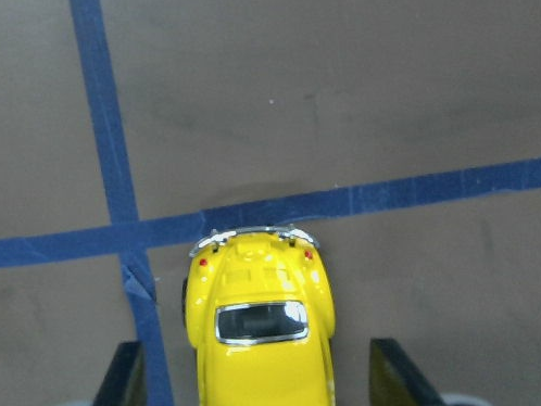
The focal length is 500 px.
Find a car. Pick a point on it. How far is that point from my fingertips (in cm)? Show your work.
Where the fingertips would meet: at (256, 365), depth: about 16.0 cm
Car: at (258, 307), depth: about 14.6 cm
Forward = object depth - fingertip depth = 14.6 - 16.0 = -1.4 cm
Right of the fingertips: about -0.1 cm
Down from the fingertips: about -2.2 cm
Straight-line distance = sqrt(forward^2 + right^2 + down^2) = sqrt((-1.4)^2 + (-0.1)^2 + (-2.2)^2) = 2.6 cm
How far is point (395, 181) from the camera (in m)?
0.168
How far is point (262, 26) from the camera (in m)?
0.164
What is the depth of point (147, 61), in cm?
16.8
